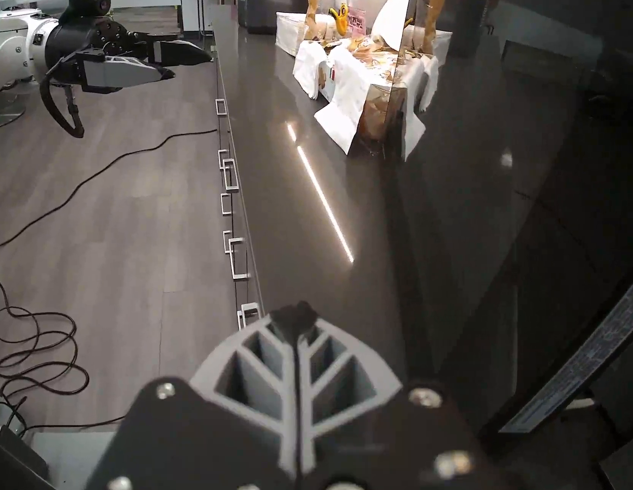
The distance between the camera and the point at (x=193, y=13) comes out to 3.940 m.
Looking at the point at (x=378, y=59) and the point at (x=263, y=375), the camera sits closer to the point at (x=263, y=375).
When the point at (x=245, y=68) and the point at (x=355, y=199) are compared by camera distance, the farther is the point at (x=245, y=68).
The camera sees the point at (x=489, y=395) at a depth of 0.163 m.
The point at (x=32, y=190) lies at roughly 1.790 m from the camera.
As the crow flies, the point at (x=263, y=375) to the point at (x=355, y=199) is 0.396 m.
